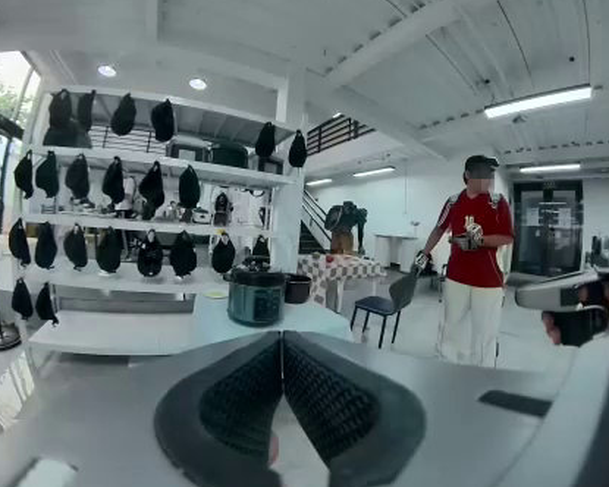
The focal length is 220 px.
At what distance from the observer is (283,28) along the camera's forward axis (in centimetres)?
152.3

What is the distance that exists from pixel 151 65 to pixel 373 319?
14.874ft

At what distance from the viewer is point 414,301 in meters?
3.524

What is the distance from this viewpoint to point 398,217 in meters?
4.877

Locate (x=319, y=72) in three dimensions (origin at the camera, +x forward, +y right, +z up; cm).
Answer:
(220.0, 22.4, 201.0)

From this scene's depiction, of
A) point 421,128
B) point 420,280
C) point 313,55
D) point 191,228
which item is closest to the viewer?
point 191,228

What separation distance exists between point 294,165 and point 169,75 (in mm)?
2800

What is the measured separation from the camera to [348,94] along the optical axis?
2.508 m

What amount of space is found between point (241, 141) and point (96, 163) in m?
1.261

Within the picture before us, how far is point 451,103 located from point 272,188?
274.3 cm

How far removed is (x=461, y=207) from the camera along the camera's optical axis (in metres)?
1.475

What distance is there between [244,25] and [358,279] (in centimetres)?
272.0

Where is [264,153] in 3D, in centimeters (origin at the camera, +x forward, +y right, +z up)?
(149.8, -27.8, 65.2)

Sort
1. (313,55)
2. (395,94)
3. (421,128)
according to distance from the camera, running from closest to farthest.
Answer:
(313,55), (395,94), (421,128)

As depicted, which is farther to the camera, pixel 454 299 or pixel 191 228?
pixel 454 299

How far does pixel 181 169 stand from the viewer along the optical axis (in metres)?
1.272

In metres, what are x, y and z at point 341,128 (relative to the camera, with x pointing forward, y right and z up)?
(4.947, 0.938, 2.760)

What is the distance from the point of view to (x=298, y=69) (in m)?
2.049

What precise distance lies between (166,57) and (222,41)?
1.910 ft

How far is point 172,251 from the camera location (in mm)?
1205

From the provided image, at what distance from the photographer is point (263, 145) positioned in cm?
146.4

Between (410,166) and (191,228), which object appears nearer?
(191,228)
